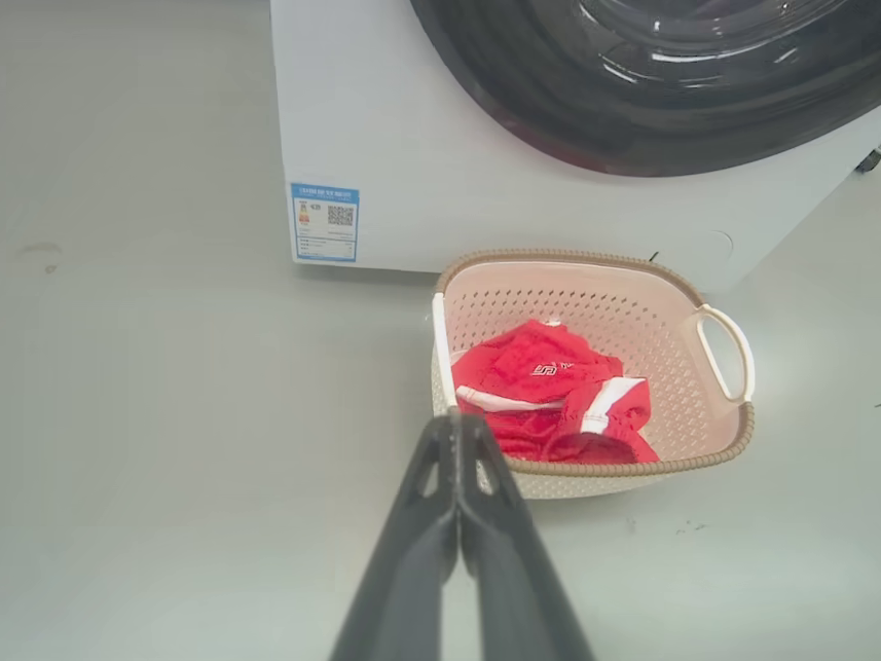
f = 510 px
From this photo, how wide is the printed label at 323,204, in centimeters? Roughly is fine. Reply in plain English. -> Edge to edge, the printed label at 323,204 spans 7 centimeters.
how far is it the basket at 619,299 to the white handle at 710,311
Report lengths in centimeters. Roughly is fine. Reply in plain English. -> The actual distance between the basket at 619,299 and the white handle at 710,311 is close to 10 centimeters.
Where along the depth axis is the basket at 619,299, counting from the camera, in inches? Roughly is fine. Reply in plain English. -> Relative to the camera, the basket at 619,299 sits at a depth of 22 inches.
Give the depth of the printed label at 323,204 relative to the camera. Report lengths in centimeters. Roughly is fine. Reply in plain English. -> The depth of the printed label at 323,204 is 51 centimeters.
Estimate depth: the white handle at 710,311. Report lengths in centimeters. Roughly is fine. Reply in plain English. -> The estimated depth of the white handle at 710,311 from the camera is 51 centimeters.
